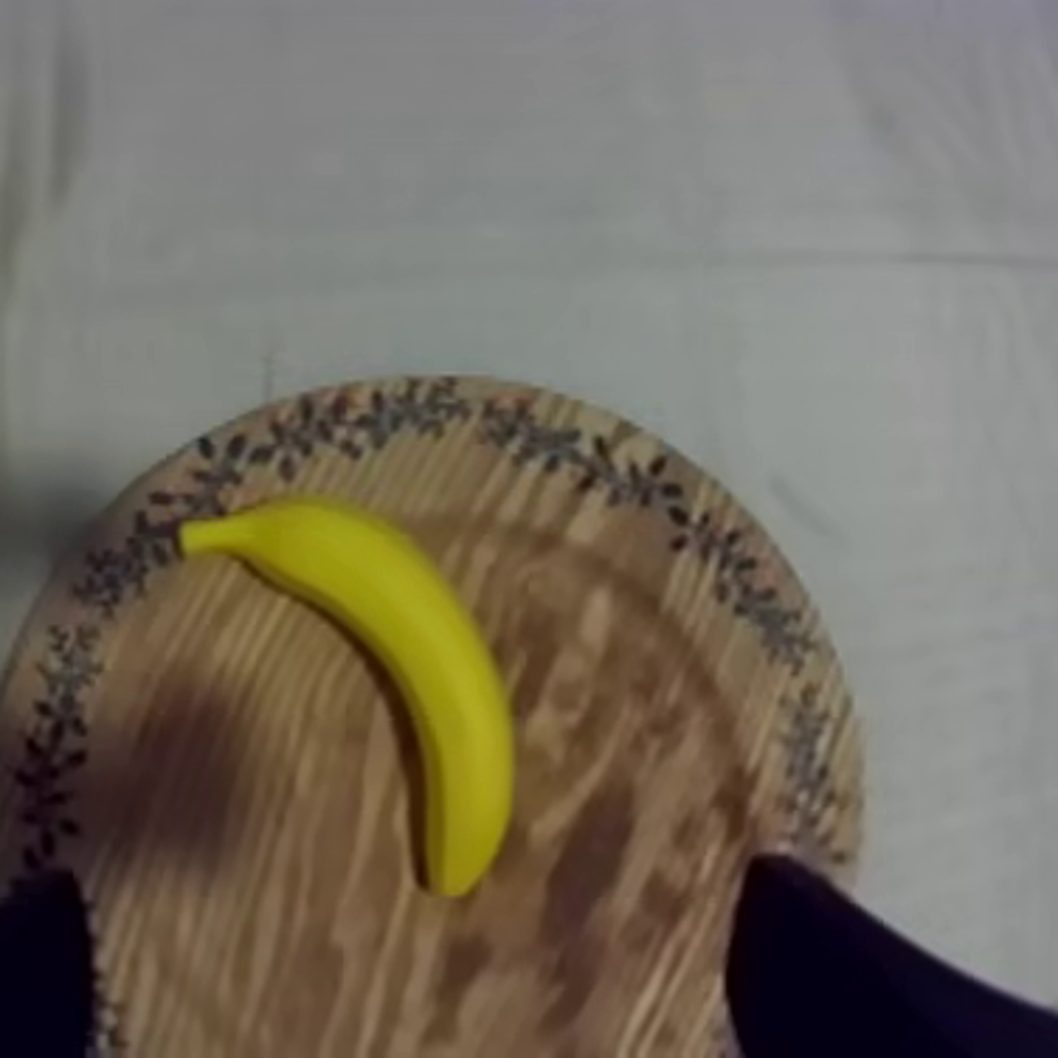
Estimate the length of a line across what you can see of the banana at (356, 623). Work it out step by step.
True size ≈ 14.5 cm
Opposite edges: (271, 505), (506, 829)
Size in pixels = √((506 − 271)² + (829 − 505)²) = 400 px
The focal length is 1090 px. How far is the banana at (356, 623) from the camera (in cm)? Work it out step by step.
Depth = focal length × true size ÷ size in pixels = 1090 × 14.5 ÷ 400 = 39.5 cm
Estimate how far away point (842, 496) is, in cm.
43.6
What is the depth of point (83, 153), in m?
0.416
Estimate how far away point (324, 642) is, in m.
0.402
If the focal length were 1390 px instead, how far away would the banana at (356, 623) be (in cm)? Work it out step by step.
Depth = focal length × true size ÷ size in pixels = 1390 × 14.5 ÷ 400 = 50.4 cm
